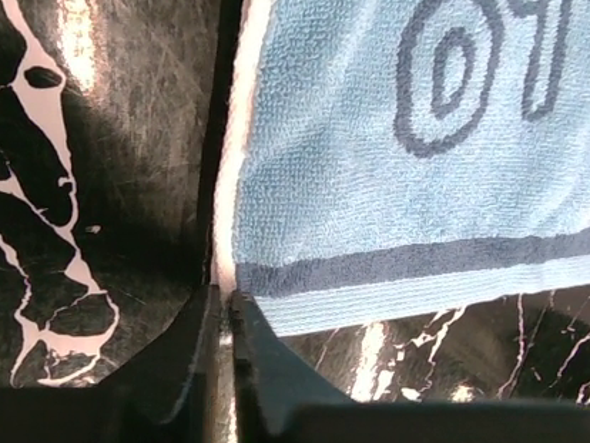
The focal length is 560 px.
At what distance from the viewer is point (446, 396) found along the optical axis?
24.6 cm

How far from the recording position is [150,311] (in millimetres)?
149

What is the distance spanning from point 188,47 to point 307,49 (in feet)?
0.090

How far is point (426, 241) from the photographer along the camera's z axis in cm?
18.2

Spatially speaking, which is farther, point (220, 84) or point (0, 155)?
point (220, 84)

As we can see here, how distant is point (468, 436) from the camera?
34 millimetres

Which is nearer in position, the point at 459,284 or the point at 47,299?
the point at 47,299

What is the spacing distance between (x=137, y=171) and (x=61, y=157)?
0.71 inches

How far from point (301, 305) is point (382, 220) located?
3.5cm

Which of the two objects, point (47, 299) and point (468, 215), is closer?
point (47, 299)

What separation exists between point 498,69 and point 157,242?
0.108m

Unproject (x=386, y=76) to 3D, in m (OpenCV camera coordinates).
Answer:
(0.023, -0.038, 0.148)

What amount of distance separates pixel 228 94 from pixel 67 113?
0.127ft

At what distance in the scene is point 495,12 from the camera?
0.517 feet

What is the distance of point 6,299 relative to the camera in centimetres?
12.6

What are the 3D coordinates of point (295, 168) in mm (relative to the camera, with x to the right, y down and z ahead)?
(0, -14, 145)

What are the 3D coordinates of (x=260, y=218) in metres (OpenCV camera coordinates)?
(-0.009, -0.001, 0.145)

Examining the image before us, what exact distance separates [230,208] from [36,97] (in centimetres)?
5.2

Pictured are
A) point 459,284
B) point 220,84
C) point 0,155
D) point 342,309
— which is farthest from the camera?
point 459,284

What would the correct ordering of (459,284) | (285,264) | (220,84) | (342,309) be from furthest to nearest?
1. (459,284)
2. (342,309)
3. (285,264)
4. (220,84)

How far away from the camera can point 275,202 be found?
14.6cm

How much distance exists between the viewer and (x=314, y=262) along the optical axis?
0.162 meters

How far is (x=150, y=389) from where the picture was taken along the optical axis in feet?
0.255
